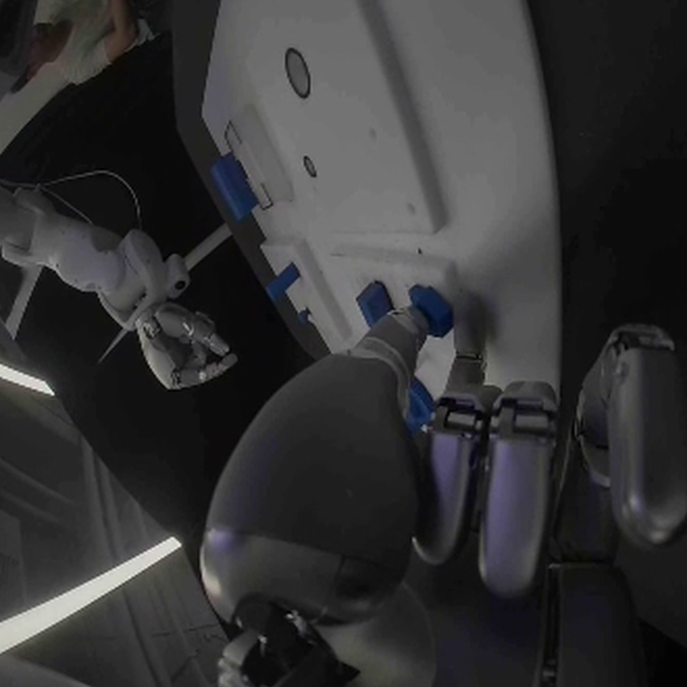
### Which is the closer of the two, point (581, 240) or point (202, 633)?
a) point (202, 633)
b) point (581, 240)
b) point (581, 240)

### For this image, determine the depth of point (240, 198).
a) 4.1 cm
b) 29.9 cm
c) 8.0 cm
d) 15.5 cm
b) 29.9 cm

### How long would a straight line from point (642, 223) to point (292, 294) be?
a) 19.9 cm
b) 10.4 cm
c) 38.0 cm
c) 38.0 cm

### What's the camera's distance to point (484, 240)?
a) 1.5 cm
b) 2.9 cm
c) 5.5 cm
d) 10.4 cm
d) 10.4 cm

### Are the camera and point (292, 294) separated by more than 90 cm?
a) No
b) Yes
a) No

